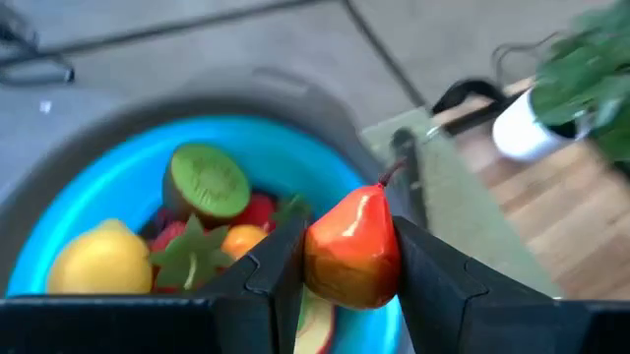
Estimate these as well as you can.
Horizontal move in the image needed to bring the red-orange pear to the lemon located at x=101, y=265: left.
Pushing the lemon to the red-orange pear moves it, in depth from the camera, closer
